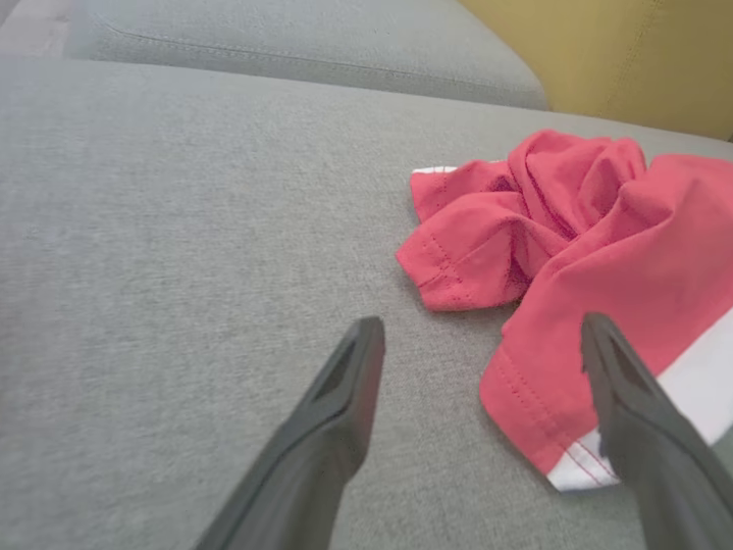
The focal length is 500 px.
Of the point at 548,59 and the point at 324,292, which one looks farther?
the point at 548,59

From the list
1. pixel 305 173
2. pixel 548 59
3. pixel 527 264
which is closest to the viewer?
pixel 527 264

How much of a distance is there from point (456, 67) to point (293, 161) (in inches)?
15.13

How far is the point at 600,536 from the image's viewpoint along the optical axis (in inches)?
6.28

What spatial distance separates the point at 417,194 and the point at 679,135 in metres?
0.432

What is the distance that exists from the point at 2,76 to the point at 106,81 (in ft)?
0.161

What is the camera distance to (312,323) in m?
0.199

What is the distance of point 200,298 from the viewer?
0.200m

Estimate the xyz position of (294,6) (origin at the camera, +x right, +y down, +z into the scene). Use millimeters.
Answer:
(-79, -294, 558)

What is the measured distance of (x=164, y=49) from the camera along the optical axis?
0.492 meters

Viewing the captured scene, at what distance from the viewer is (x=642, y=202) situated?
16.3cm

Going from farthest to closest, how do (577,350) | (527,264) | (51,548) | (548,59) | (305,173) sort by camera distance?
(548,59)
(305,173)
(527,264)
(577,350)
(51,548)

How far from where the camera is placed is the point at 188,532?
0.147m

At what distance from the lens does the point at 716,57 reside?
562mm

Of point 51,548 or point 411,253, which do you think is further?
point 411,253

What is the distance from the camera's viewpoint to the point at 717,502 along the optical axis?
2.19 inches

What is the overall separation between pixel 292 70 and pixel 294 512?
52.6 cm

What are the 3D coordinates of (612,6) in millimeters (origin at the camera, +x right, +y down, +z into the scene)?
(302, -338, 562)

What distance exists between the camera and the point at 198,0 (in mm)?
522

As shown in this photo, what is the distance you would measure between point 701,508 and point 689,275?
13.7cm

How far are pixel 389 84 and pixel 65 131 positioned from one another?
368mm

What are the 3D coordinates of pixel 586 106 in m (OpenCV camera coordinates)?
(0.293, -0.229, 0.624)

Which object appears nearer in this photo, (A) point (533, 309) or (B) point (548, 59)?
(A) point (533, 309)
